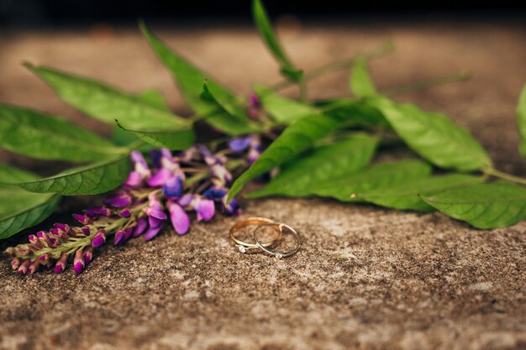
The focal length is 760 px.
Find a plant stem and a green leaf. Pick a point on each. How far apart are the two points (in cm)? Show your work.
Plant stem: pixel (337, 65), depth ≈ 45.3 cm
Green leaf: pixel (108, 101), depth ≈ 32.2 cm
Difference in the image plane ≈ 11.4 cm
Depth difference = 45.3 - 32.2 = 13.1 cm
Straight-line distance = √(difference in the image plane² + depth difference²) = √(11.4² + 13.1²) = 17.4 cm
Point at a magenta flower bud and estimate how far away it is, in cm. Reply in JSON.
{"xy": [179, 218], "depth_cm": 29.3}
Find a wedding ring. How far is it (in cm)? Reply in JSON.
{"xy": [253, 222], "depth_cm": 30.3}
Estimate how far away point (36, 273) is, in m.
0.274
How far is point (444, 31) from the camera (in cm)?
52.8
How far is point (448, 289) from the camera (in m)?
0.261
